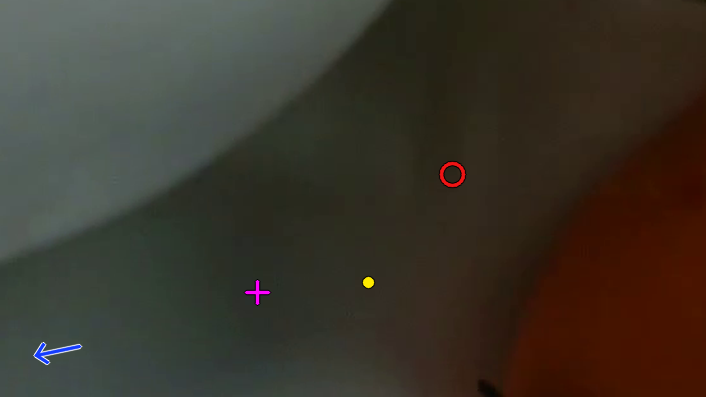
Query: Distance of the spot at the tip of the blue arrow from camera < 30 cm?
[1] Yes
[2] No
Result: 1
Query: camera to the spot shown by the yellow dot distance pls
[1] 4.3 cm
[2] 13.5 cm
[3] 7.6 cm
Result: 2
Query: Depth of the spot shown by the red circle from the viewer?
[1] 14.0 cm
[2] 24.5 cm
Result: 1
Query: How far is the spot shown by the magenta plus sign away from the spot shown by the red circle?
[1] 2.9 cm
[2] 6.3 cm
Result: 1
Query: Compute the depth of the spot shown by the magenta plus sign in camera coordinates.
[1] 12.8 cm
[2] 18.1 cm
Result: 1
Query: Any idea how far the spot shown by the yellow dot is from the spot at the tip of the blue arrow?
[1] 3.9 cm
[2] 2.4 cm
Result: 1
